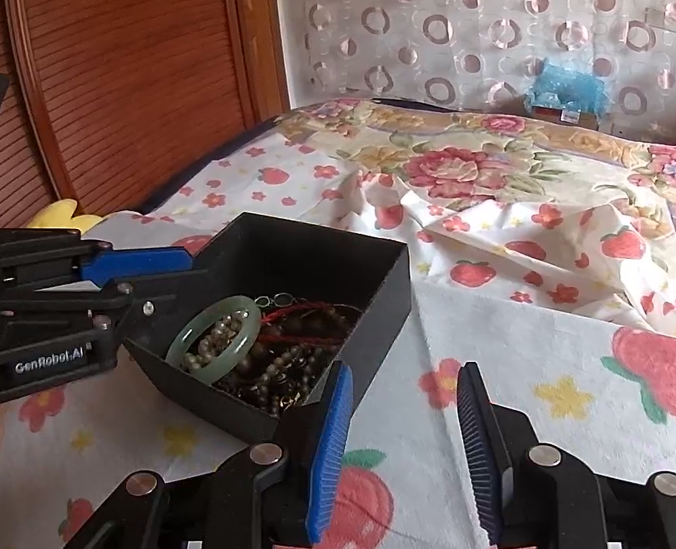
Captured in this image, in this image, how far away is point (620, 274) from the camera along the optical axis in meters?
0.503

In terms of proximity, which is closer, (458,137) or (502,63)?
(458,137)

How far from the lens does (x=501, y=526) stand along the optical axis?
0.063m

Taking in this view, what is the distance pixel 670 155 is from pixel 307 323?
3.999 ft

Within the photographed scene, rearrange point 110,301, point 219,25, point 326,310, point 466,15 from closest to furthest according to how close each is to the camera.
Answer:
point 110,301 < point 326,310 < point 219,25 < point 466,15

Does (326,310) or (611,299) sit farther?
(611,299)

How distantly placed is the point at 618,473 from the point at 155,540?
0.677 feet

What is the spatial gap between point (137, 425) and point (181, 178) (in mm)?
916

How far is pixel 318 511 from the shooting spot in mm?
70

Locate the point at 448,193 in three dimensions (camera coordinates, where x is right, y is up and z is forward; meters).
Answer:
(0.250, 0.186, 0.920)

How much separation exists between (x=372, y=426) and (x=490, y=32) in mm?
1928

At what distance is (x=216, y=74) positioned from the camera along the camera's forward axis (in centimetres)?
115.3

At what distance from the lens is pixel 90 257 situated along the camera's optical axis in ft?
0.579

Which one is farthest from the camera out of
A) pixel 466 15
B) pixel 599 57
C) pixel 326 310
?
pixel 466 15

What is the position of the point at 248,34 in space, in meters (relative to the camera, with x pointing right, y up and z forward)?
(-0.321, 0.777, 1.190)

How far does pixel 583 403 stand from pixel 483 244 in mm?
558

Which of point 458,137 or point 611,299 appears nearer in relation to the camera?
point 611,299

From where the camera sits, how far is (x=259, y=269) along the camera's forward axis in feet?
0.989

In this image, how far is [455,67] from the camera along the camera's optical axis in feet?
5.803

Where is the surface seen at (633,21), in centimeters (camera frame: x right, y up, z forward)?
(121.2, 111.0, 120.7)

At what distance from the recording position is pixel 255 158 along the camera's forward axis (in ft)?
3.493

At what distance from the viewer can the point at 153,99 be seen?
97.9cm

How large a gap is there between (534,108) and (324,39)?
1146mm
